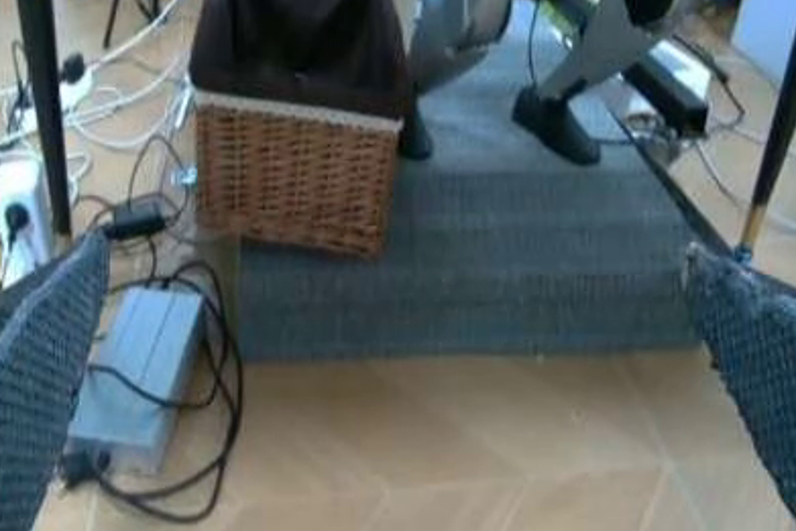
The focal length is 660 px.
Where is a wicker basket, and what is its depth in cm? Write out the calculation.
Location: (298, 175)
Opposite edges: (198, 161), (392, 189)
Size in pixels = sqrt((392 - 198)^2 + (189 - 161)^2) = 196 px
Physical size ≈ 29.3 cm
Distance = focal length * physical size / size in pixels = 660 * 29.3 / 196 = 98.7 cm
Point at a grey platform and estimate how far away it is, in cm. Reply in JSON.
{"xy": [520, 251], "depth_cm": 107.8}
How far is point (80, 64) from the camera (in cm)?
168.1
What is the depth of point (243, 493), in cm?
89.9
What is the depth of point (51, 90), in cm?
98.3
